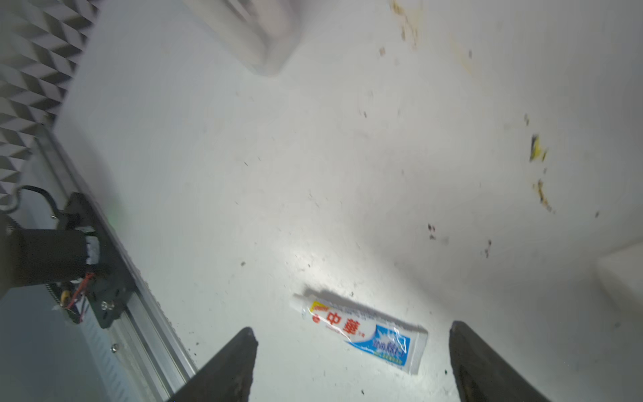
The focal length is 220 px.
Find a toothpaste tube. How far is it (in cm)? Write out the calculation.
Location: (394, 341)
Edges: (301, 313), (422, 353)
Apparent span = √((422 − 301)² + (353 − 313)²) = 127 px
Real span ≈ 8.9 cm
Depth = focal length × real span ÷ apparent span = 220 × 8.9 ÷ 127 = 15.4 cm
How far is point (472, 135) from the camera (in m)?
0.157
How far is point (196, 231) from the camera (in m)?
0.244
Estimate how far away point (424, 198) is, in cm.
16.4
